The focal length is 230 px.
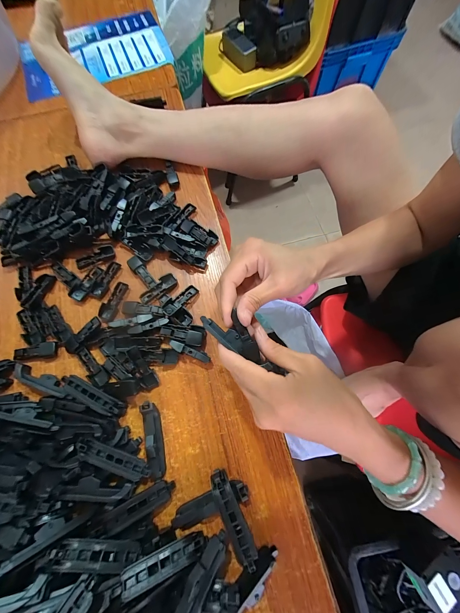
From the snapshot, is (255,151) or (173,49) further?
(173,49)

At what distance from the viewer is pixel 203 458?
238mm

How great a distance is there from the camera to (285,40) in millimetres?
705

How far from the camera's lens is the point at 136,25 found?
19.70 inches

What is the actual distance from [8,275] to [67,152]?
22.3 cm

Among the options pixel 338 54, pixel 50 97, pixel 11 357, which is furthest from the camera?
pixel 338 54

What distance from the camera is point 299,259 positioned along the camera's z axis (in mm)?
215

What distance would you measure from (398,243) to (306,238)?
2.498 ft

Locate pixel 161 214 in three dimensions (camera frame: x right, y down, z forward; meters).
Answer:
(-0.093, -0.125, 0.314)

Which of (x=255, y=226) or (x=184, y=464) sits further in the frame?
(x=255, y=226)

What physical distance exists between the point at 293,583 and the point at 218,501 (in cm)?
9.3

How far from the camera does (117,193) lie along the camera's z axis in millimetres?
327

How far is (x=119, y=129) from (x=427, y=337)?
46.9 centimetres

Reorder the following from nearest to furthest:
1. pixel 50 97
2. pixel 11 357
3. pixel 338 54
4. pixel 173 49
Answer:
pixel 11 357, pixel 50 97, pixel 173 49, pixel 338 54

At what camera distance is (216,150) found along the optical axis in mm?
330

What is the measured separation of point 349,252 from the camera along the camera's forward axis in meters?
0.258

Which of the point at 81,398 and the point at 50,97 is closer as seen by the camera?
the point at 81,398

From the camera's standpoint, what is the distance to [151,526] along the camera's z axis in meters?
0.216

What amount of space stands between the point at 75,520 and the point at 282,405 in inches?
8.41

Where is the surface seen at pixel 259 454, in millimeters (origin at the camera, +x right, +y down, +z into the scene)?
(31, 152, 238)

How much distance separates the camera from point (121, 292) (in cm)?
29.2

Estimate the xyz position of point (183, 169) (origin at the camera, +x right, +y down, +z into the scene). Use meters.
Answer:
(-0.072, -0.213, 0.358)

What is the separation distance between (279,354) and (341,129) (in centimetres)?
31.6
